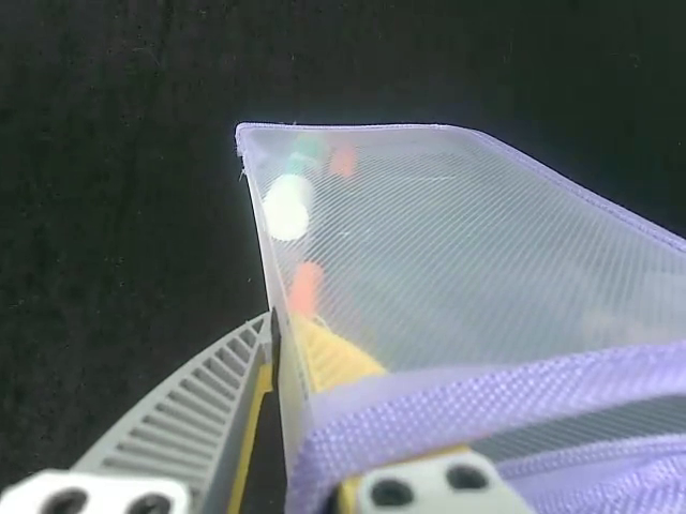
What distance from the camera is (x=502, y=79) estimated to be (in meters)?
0.264

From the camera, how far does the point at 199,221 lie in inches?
9.34

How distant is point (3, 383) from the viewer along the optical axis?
226 mm

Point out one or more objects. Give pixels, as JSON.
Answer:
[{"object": "pouch", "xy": [449, 258]}]

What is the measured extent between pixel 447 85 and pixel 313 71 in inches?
2.82

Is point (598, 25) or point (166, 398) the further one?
point (598, 25)

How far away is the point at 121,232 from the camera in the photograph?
0.760 feet

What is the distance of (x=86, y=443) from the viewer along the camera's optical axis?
23.1 centimetres

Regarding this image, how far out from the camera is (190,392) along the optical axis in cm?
9.6

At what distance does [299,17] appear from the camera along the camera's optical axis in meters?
0.248

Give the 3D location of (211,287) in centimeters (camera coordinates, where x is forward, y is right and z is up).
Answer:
(23.8, -6.4, -1.5)

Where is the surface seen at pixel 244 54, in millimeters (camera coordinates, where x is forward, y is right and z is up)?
(243, -49, 101)

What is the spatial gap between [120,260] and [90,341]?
40 millimetres

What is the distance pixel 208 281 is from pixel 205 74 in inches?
4.01

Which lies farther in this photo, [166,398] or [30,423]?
[30,423]

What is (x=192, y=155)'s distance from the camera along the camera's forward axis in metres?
0.238

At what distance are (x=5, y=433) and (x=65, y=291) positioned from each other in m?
0.072
